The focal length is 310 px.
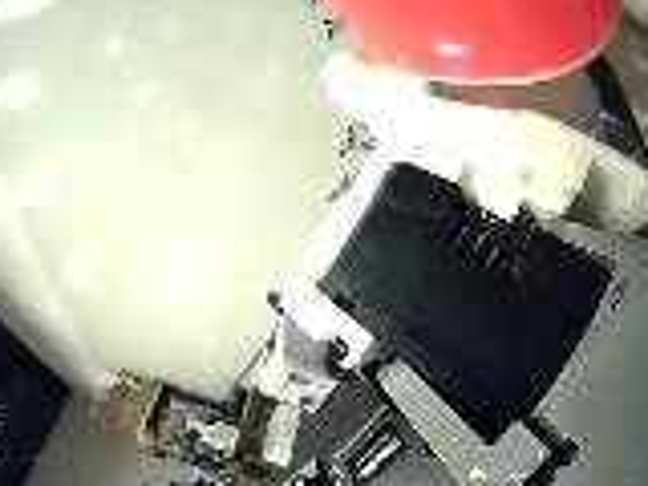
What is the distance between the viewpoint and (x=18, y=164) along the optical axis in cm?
75.7

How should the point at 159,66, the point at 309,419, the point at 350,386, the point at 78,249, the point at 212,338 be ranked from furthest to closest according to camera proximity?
the point at 212,338 > the point at 78,249 > the point at 309,419 > the point at 350,386 > the point at 159,66

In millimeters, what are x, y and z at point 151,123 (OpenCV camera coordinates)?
(-413, -313, 662)

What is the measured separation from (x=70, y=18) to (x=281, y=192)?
2.259ft

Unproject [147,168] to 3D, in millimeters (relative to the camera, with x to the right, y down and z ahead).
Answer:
(-483, -224, 759)

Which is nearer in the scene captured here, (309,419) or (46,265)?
(309,419)

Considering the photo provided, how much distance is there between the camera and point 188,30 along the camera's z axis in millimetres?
512

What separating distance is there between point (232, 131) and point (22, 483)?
7.29 meters

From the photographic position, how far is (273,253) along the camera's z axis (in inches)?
36.76

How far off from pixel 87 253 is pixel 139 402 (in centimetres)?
157.1

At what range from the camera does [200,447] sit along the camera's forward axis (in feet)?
5.13

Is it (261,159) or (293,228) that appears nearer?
(261,159)

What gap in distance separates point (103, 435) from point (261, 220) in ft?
20.75

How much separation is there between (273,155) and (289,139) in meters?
0.06

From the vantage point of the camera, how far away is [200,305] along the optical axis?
3.959 feet

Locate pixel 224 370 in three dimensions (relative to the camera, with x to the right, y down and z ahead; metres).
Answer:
(-0.554, 0.756, 1.644)

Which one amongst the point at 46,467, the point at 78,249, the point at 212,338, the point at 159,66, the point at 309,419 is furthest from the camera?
the point at 46,467

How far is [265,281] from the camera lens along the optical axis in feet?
3.39

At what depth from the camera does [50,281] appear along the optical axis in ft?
4.33

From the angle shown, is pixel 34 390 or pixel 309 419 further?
pixel 34 390

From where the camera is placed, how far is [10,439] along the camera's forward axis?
104.57 inches

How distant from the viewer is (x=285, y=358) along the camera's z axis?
2.432ft

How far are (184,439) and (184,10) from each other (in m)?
1.85
